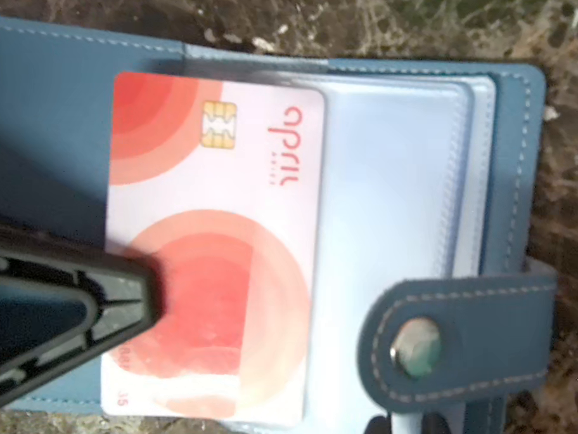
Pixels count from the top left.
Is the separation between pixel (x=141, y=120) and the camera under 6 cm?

Nope

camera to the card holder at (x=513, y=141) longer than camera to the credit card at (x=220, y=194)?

Nope

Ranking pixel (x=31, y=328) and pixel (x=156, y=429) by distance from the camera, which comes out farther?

Pixel (x=156, y=429)

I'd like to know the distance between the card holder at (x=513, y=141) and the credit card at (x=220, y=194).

7.3 cm

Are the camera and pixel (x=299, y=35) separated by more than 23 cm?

Nope

